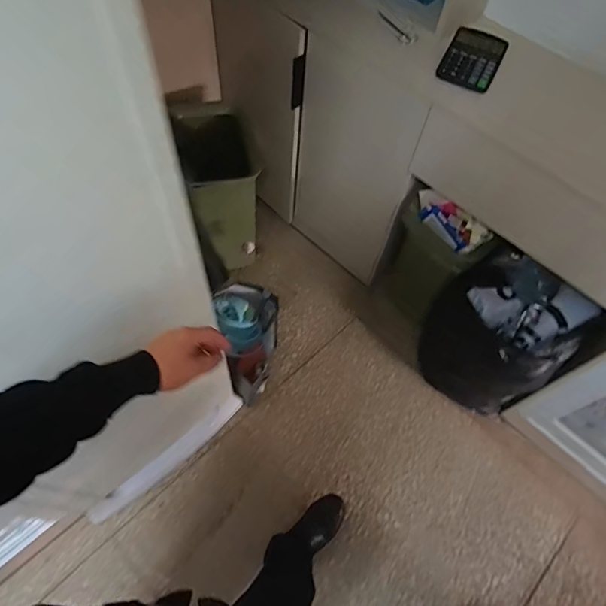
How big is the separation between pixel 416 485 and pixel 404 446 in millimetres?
116

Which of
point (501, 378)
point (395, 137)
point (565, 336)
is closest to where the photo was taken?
point (565, 336)

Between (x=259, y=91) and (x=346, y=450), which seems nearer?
(x=346, y=450)

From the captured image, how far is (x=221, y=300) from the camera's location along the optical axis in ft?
4.484

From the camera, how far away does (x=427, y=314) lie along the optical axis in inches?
59.39

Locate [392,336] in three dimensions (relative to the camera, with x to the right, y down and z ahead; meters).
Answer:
(0.329, 0.123, 1.620)

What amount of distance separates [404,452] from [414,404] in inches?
6.54

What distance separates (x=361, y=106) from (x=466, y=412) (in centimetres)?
108.3

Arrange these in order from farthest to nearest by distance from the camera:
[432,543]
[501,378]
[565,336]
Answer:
[432,543] > [501,378] > [565,336]

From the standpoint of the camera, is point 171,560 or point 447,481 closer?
point 171,560

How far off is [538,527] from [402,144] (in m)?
1.270

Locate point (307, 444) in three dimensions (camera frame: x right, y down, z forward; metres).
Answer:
(0.013, 0.439, 1.370)

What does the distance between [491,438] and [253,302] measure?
0.896 metres

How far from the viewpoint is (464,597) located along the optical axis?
1223mm

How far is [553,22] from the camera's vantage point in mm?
1384

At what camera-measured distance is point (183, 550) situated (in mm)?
1220

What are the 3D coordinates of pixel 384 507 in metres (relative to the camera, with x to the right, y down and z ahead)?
(0.243, 0.607, 1.315)

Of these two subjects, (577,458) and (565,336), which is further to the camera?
(577,458)

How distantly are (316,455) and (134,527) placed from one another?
21.67 inches

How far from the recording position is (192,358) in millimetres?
539

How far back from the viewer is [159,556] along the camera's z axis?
3.961 ft

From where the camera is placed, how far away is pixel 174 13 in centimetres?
120.1

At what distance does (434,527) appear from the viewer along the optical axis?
4.257ft
